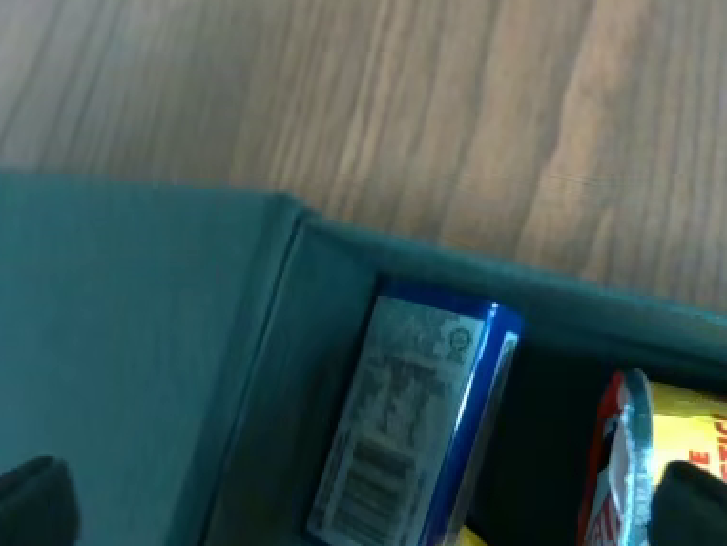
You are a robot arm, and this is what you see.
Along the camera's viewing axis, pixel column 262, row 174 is 0.218 metres out.
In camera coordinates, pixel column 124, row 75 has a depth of 0.240 metres.
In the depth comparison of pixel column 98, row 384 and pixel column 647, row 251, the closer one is pixel column 98, row 384.
